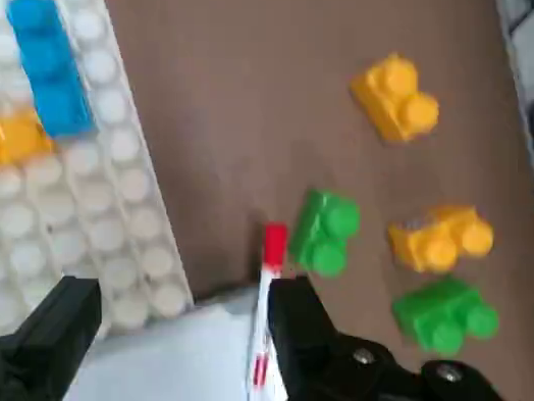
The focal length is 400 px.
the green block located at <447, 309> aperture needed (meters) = 0.067
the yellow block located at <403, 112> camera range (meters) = 0.311
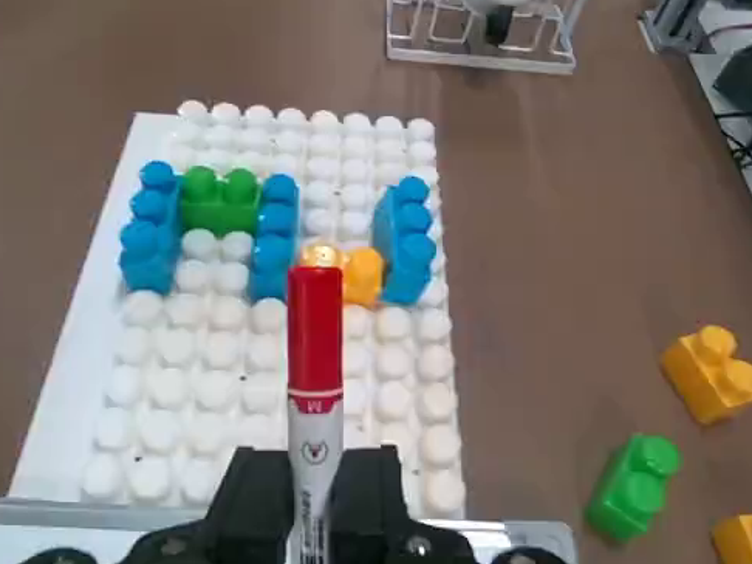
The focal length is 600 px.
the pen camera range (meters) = 0.128
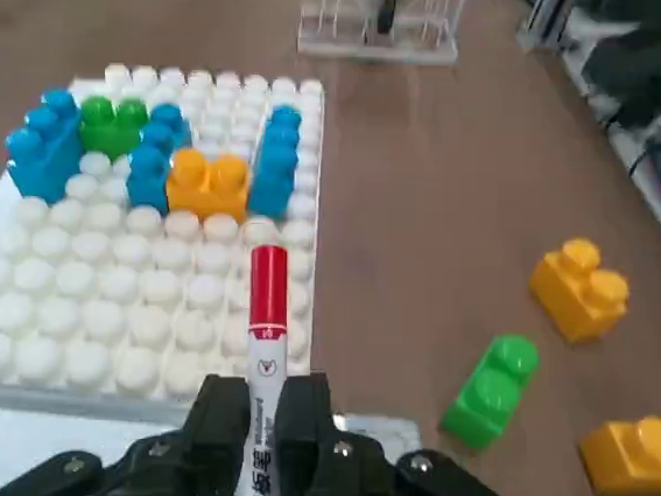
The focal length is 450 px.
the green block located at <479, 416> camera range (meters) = 0.275
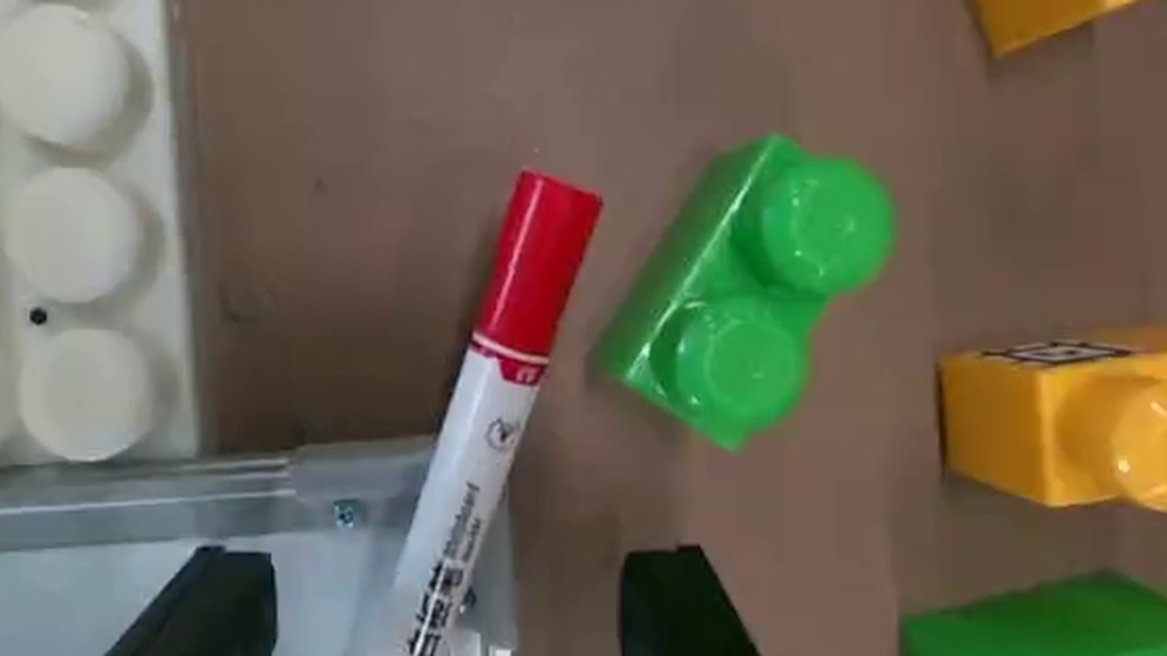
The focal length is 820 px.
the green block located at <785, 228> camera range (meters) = 0.154
